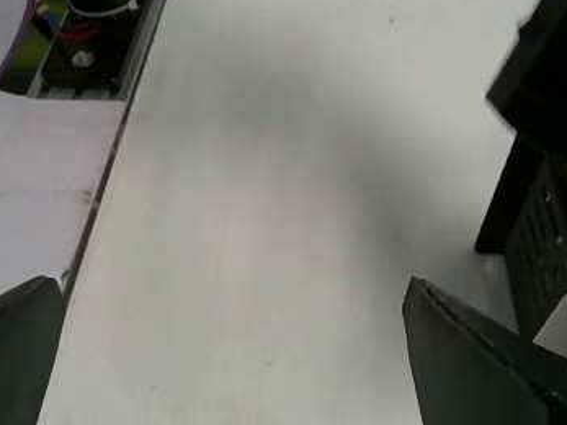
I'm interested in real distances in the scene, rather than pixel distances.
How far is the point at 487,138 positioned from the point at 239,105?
19.2cm

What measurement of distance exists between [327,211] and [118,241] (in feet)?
0.48

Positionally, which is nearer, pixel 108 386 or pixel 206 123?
pixel 108 386

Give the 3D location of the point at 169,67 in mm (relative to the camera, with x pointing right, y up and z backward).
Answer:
(-97, 122, -542)

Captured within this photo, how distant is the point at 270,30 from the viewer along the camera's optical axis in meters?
0.57

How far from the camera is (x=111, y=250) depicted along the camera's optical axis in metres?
0.43

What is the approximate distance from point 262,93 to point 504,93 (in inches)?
10.81

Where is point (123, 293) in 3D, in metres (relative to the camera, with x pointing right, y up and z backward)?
(-0.104, -0.053, -0.411)

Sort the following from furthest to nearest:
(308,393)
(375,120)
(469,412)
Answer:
(375,120) > (308,393) > (469,412)

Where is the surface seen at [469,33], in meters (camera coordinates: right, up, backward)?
(0.160, 0.153, -0.557)

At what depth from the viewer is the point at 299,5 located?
0.59 metres

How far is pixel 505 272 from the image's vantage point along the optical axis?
41.4 centimetres

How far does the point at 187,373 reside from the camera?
378mm

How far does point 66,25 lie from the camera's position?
0.56 metres

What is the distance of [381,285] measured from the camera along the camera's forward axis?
1.350ft

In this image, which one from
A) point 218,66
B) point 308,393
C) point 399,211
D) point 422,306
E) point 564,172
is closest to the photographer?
point 422,306

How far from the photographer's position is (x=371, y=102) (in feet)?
1.68

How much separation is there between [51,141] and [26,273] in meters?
0.12

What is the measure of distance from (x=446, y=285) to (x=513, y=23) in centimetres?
27.9

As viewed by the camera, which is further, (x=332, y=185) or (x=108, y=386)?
(x=332, y=185)

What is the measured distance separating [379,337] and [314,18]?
12.30 inches

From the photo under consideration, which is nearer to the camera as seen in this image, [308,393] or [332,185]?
[308,393]

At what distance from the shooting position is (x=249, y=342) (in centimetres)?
38.9
